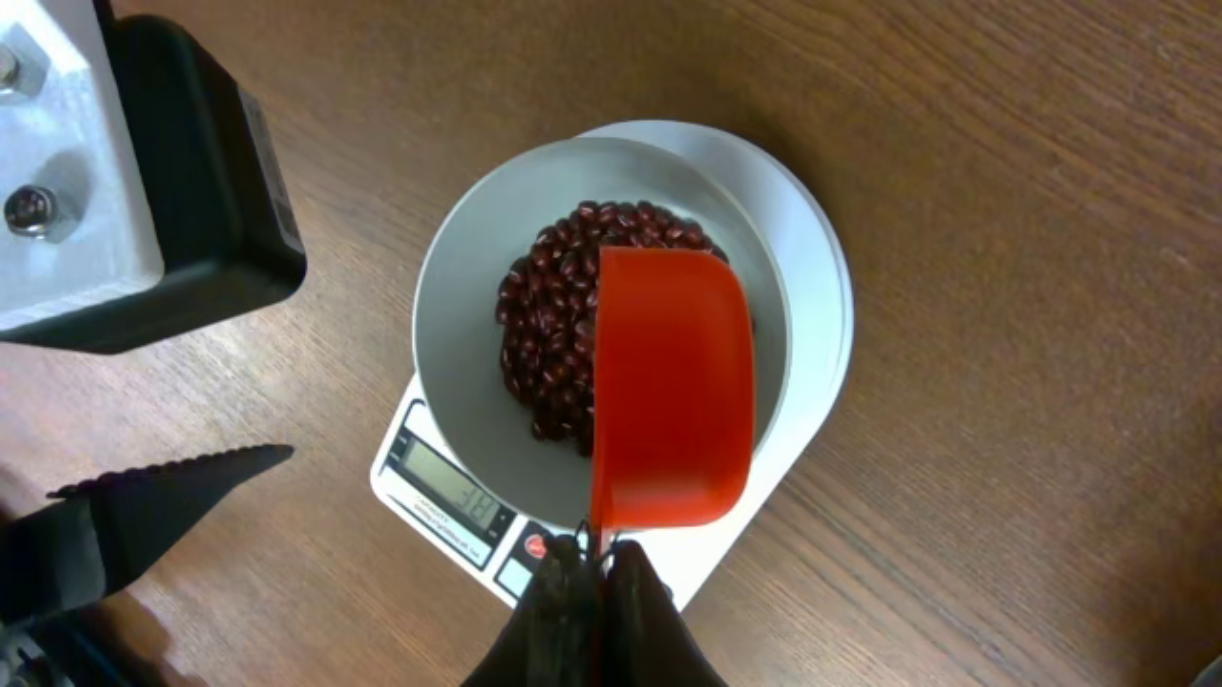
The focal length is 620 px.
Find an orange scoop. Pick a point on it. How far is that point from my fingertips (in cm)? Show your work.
Where the fingertips would meet: at (604, 569), depth ~ 9.5 cm
Orange scoop: at (673, 334), depth ~ 10.3 cm
Ahead = object depth - fingertip depth = 10.3 - 9.5 = 0.8 cm
Right of the fingertips ~ 1.1 cm
Down from the fingertips ~ -3.6 cm
Distance = sqrt(ahead**2 + right**2 + down**2) = sqrt(0.8**2 + 1.1**2 + (-3.6)**2) = 3.8 cm
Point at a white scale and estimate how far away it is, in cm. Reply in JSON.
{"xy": [482, 533], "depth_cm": 28.1}
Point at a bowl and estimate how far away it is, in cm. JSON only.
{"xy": [537, 476], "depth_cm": 21.3}
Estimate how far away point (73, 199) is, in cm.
8.2
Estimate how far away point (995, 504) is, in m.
0.234
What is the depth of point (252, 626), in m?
0.351
